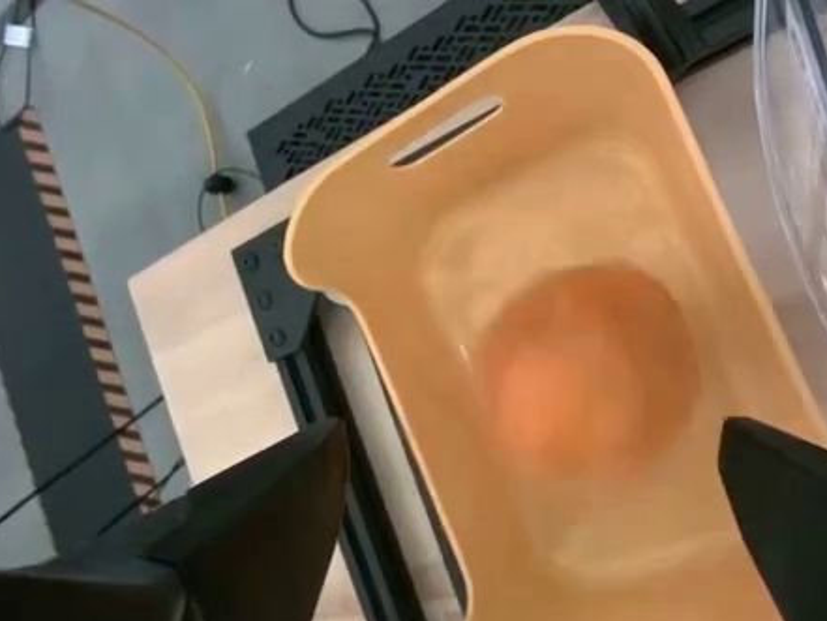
Quick check: fingertips to the orange-yellow fruit, along the approach axis, how far?
A: 29.3 centimeters
B: 14.7 centimeters
B: 14.7 centimeters
Compared with the jaws, is the orange-yellow fruit on the left or the right?
A: right
B: left
A: right
